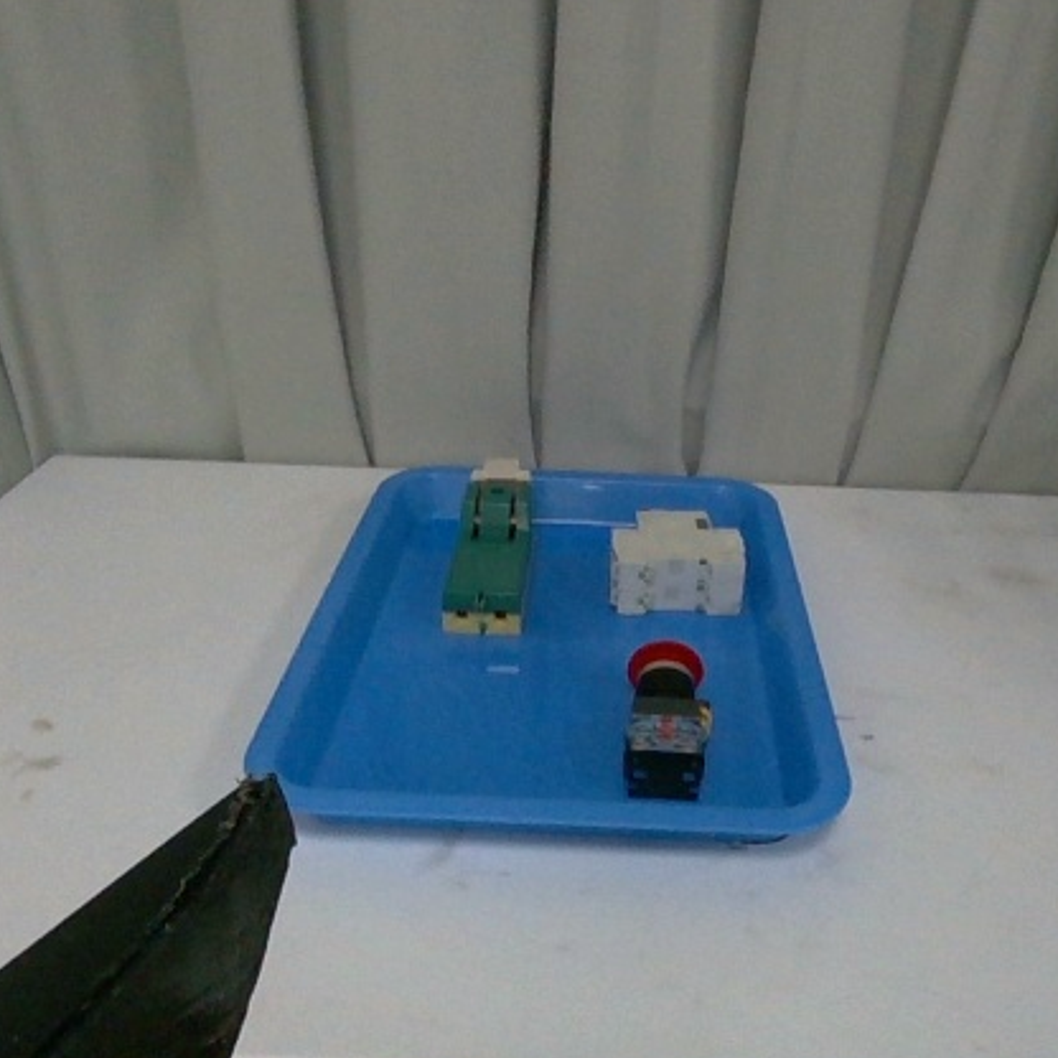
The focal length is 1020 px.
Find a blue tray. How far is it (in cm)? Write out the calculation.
Pixel: (403, 721)
Endpoints: (304, 639), (819, 664)
Span in pixels = √((819 - 304)² + (664 - 639)²) = 516 px
Real span ≈ 26.1 cm
Distance = focal length · real span / span in pixels = 1020 · 26.1 / 516 = 51.6 cm
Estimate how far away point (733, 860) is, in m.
0.439
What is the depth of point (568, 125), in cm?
59.6
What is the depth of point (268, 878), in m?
0.096
